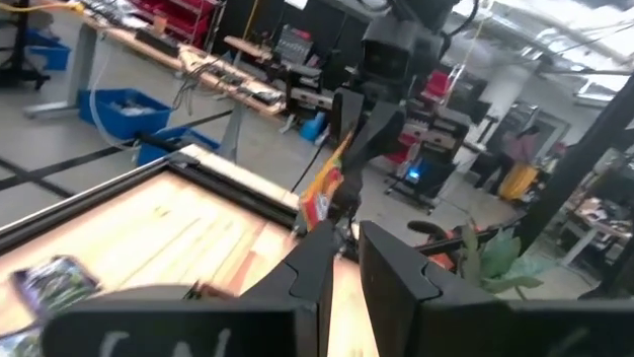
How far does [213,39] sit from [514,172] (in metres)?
4.544

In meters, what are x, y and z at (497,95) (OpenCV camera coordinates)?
(2.435, -1.111, 4.390)

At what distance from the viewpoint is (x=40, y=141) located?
202.2cm

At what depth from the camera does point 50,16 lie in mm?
2475

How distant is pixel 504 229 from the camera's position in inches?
24.94

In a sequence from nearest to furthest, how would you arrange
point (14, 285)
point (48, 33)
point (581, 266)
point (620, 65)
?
point (14, 285), point (48, 33), point (620, 65), point (581, 266)

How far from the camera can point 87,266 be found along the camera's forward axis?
0.423 meters

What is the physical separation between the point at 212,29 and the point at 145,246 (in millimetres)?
4681

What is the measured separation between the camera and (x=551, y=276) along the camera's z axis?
3965mm

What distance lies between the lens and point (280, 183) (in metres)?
2.980

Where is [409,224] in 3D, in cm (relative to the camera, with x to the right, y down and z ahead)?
(70.5, 35.1, 249.3)

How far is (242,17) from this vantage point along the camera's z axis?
4505mm

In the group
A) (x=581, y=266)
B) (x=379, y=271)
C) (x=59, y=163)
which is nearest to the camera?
(x=379, y=271)

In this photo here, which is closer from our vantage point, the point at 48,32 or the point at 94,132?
the point at 94,132

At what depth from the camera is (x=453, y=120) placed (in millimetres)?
296

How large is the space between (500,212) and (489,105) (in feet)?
5.287

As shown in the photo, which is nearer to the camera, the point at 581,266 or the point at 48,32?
the point at 48,32

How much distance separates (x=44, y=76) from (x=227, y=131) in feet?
5.413

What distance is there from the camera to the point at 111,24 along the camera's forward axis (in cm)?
197.0

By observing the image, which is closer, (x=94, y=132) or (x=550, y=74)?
(x=94, y=132)

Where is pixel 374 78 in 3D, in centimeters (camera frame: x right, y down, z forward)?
(5.6, -9.7, 31.9)

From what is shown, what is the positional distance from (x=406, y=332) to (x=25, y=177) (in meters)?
2.254

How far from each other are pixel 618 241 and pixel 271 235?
5.472 metres
